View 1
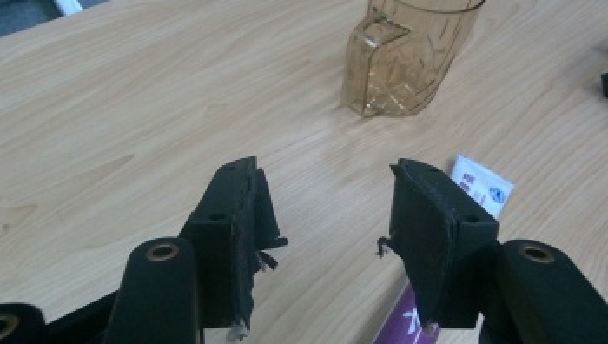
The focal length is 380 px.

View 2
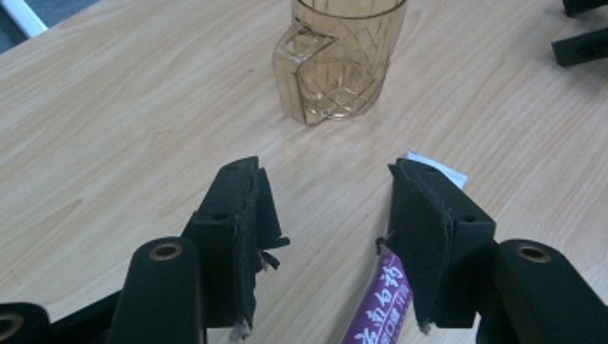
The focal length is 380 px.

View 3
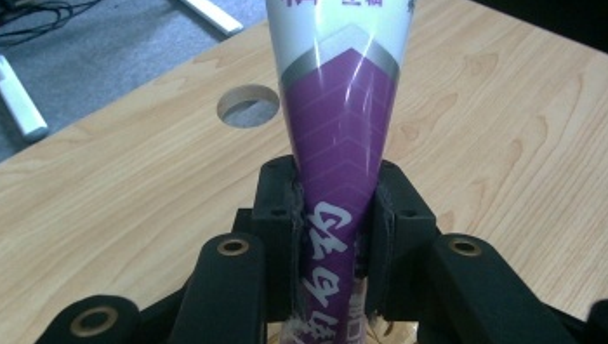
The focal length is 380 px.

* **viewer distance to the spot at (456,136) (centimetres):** 27.2
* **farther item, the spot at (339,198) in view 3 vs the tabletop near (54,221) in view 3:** tabletop near (54,221) in view 3
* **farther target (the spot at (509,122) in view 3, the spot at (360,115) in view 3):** spot at (509,122) in view 3
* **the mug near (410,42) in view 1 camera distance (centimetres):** 25.4
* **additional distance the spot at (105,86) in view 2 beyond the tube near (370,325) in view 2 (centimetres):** 12.6
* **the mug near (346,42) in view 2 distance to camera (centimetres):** 23.8
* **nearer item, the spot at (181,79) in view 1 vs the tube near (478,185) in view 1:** tube near (478,185) in view 1
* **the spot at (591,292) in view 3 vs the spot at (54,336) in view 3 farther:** spot at (591,292) in view 3
